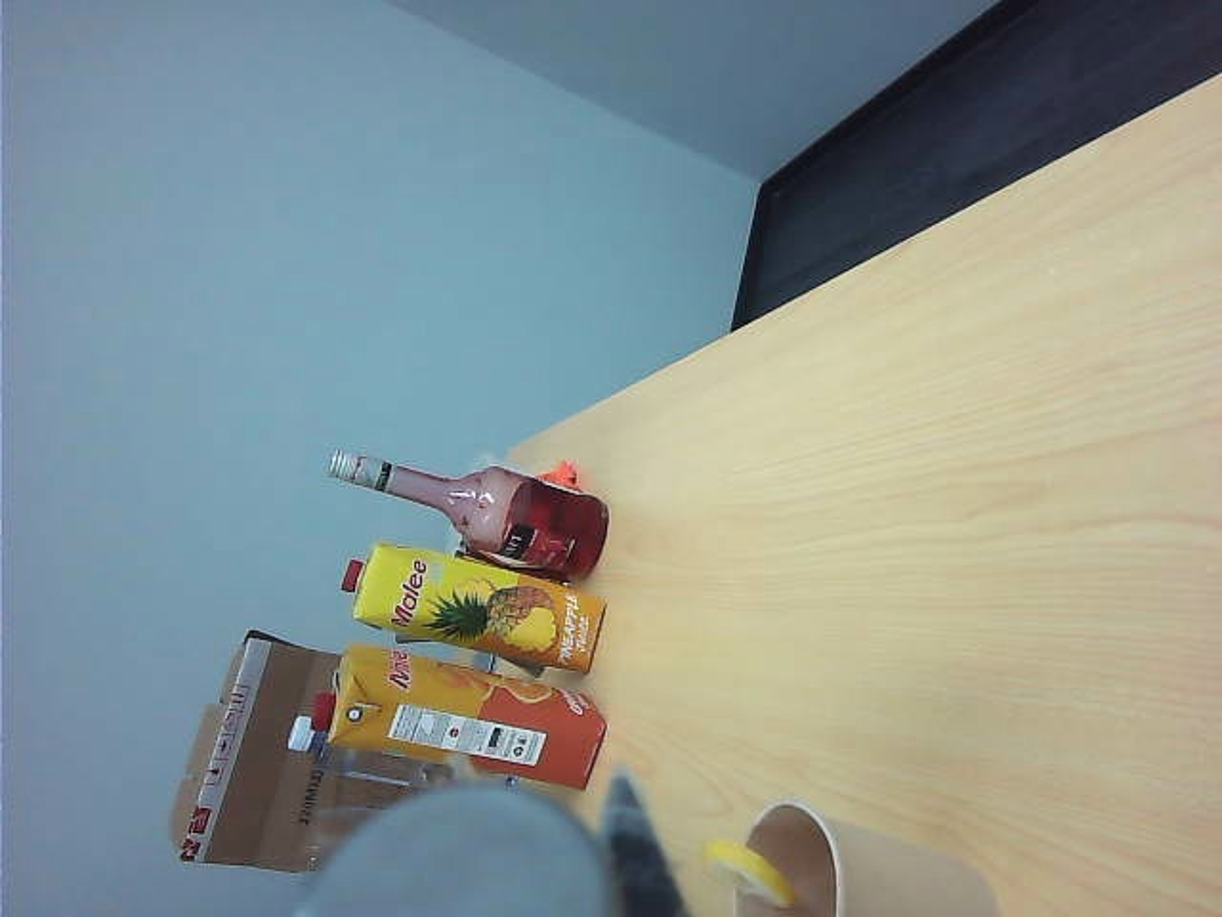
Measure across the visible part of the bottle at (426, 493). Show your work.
Actual size ≈ 28.8 cm
Edges: (328, 465), (603, 544)
Apparent size = √((603 − 328)² + (544 − 465)²) = 286 px
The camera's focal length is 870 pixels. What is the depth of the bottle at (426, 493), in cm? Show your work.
Distance from the camera = focal length × actual size / apparent size = 870 × 28.8 / 286 = 87.6 cm
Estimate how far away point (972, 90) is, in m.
1.70
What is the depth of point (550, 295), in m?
1.93
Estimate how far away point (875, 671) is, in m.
0.48
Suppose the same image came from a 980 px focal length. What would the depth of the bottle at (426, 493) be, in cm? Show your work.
Distance from the camera = focal length × actual size / apparent size = 980 × 28.8 / 286 = 98.7 cm
